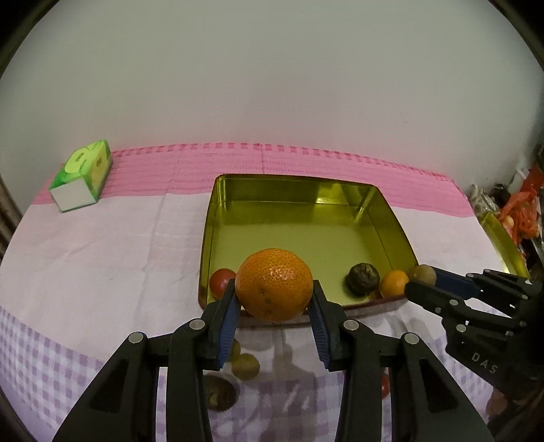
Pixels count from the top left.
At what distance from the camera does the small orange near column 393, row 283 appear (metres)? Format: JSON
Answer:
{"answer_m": 0.204}
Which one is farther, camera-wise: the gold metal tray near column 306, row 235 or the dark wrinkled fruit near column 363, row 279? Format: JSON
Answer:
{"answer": "gold metal tray"}
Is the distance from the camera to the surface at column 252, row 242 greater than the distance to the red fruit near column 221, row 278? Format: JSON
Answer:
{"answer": true}
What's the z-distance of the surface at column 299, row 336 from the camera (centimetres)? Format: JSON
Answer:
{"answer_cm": 18.9}
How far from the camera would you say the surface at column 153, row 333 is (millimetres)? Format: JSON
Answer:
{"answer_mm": 167}
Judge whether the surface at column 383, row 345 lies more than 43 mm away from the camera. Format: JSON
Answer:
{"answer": true}
